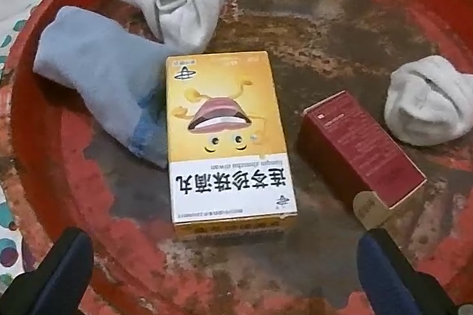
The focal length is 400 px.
From the camera's view, relative to the small carton at (231, 179), the red round tray at (339, 2) is on the right.
toward the red round tray at (339, 2), the camera-relative depth direction for the small carton at (231, 179): farther
the on-screen vertical direction for getting the red round tray at (339, 2) to the small carton at (231, 179) is down
